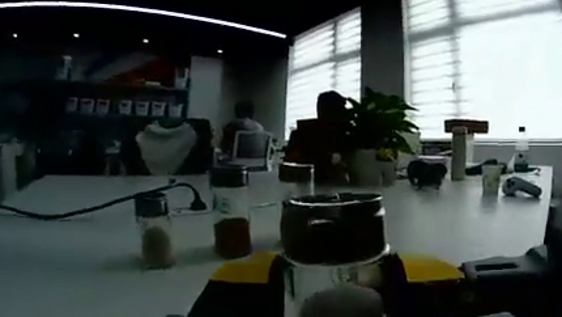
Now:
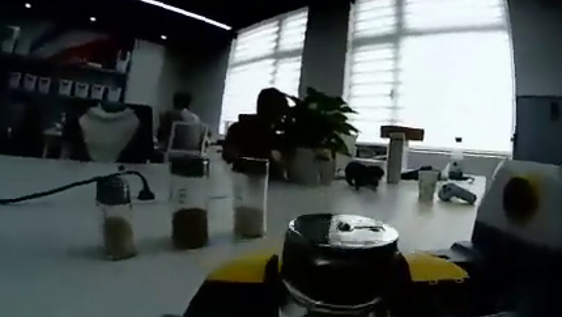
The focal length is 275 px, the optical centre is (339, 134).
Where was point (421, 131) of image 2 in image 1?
[485, 123]
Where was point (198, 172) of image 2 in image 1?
[236, 182]
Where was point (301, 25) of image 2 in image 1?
[355, 26]
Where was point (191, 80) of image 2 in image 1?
[252, 90]
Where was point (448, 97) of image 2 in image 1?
[510, 86]
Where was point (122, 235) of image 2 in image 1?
[161, 246]
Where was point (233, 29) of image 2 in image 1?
[289, 36]
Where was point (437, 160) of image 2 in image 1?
[502, 152]
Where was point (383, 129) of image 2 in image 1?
[447, 123]
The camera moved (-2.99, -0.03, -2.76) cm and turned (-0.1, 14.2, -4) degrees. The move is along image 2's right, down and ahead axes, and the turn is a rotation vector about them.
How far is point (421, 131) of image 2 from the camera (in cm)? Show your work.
Same point in image 1: (485, 123)
Lens distortion: too large to triangulate
Estimated depth ≈ 190.2 cm
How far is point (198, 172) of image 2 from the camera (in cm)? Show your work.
Same point in image 1: (236, 182)
Lens distortion: too large to triangulate
Estimated depth ≈ 31.4 cm
